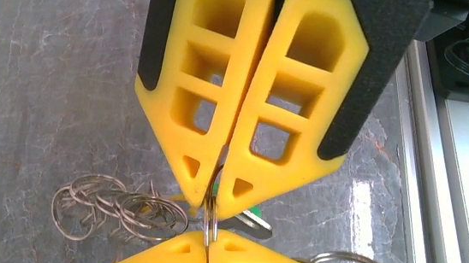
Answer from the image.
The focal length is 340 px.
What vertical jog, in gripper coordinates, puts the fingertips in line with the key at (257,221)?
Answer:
8.8 centimeters down
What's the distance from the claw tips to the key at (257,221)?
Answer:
14.4 centimeters
